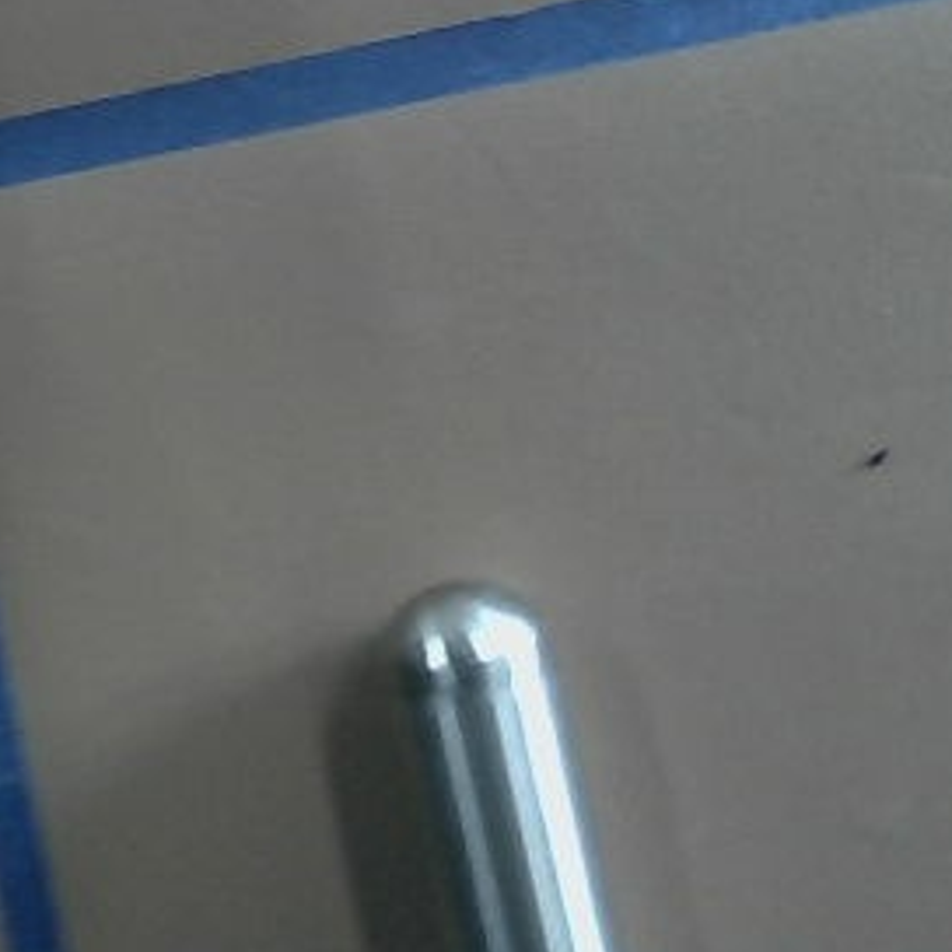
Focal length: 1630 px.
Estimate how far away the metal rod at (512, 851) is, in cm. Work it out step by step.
Physical size ≈ 2.1 cm
Edges: (448, 866), (581, 835)
Size in pixels = √((581 - 448)² + (866 - 835)²) = 137 px
Depth = focal length · physical size / size in pixels = 1630 · 2.1 / 137 = 25.0 cm
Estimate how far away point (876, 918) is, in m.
0.231
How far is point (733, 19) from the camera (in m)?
0.230
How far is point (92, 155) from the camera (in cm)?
24.2
